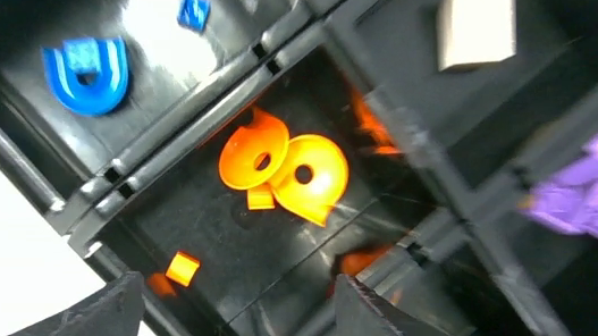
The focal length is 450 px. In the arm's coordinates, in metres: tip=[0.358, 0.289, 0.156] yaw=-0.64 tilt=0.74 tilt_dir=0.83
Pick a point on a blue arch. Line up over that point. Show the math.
Blue arch: at (101, 59)
Spot straight below the gripper: (227, 225)
Offset right in the image ≈ -0.071 m
Offset up in the image ≈ 0.098 m
Image right, in the arm's axes = (cos(yaw), sin(yaw)) = (cos(-0.64), sin(-0.64)) = (0.802, -0.597)
Image up, in the arm's axes = (-sin(yaw), cos(yaw)) = (0.597, 0.802)
Move = offset right * image right + offset up * image up = -0.071 * (0.802, -0.597) + 0.098 * (0.597, 0.802) = (0.002, 0.121) m
Target = tip + move = (0.358, 0.289) + (0.002, 0.121) = (0.360, 0.410) m
Length of the move = sqrt(0.002^2 + 0.121^2) = 0.121 m
Lined up before moving (within 0.02 m)? 0.121 >= 0.02, so no
